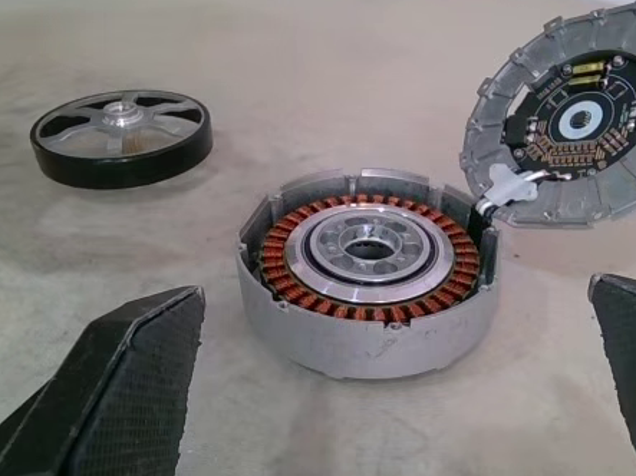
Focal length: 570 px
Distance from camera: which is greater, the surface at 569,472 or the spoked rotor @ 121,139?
the spoked rotor @ 121,139

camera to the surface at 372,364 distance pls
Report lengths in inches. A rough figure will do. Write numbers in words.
six inches

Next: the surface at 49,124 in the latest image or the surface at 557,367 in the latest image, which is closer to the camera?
the surface at 557,367 in the latest image

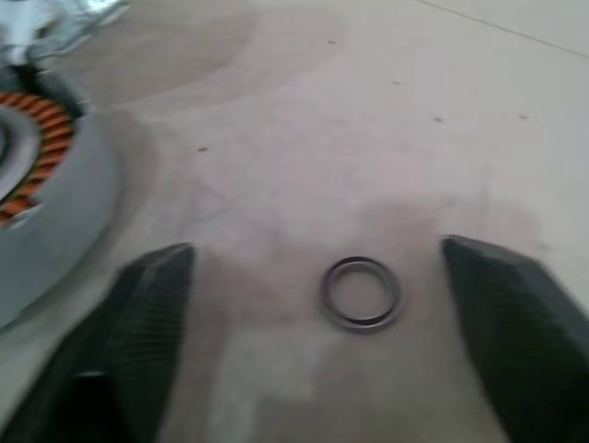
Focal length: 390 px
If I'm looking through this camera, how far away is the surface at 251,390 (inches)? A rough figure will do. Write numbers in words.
three inches

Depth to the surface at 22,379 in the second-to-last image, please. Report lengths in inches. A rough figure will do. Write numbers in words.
seven inches

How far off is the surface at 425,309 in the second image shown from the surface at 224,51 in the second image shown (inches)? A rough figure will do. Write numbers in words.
five inches

